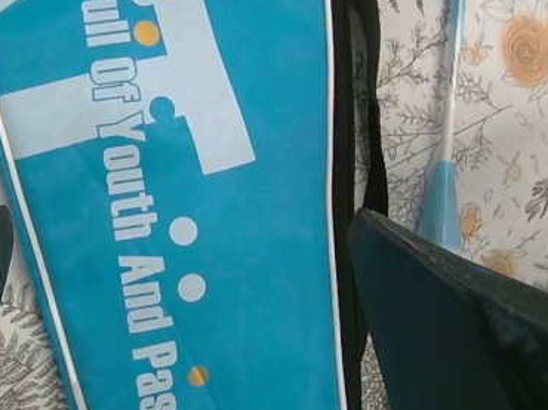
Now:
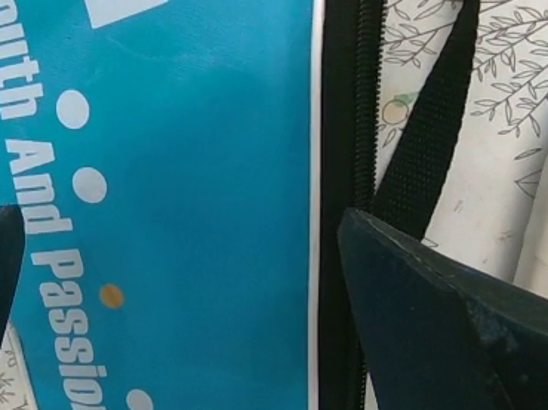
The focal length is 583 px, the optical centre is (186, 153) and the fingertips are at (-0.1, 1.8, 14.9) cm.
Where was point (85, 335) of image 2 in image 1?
out of view
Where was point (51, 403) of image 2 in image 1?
out of view
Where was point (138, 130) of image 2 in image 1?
[232, 245]
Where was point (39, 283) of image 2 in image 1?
[136, 375]
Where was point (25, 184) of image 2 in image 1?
[135, 291]
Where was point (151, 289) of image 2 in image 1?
[231, 364]
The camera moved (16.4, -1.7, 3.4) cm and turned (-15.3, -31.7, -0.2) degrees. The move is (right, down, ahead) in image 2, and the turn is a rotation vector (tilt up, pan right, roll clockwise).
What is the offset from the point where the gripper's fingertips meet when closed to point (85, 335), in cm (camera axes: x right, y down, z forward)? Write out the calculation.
Same point in image 1: out of view, so can't triangulate
Estimated depth ~ 19.7 cm
Right of the camera = (x - centre x) * depth / focal length = (85 - 186) * 19.7 / 583 = -3.4 cm
Down from the camera = (y - centre y) * depth / focal length = (335 - 153) * 19.7 / 583 = 6.1 cm
Offset = (right, down, depth) - fingertips = (-3.4, 6.1, 19.7) - (-0.1, 1.8, 14.9) = (-3.3, 4.3, 4.8) cm
If I closed now, would that point be between the fingertips? no
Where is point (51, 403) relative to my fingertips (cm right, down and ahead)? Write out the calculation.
Same point in image 1: out of view, so can't triangulate
Estimated depth ~ 21.1 cm
Right of the camera = (x - centre x) * depth / focal length = (51 - 186) * 21.1 / 583 = -4.9 cm
Down from the camera = (y - centre y) * depth / focal length = (403 - 153) * 21.1 / 583 = 9.0 cm
Offset = (right, down, depth) - fingertips = (-4.9, 9.0, 21.1) - (-0.1, 1.8, 14.9) = (-4.8, 7.2, 6.2) cm
If I closed now, would that point be between the fingertips? no
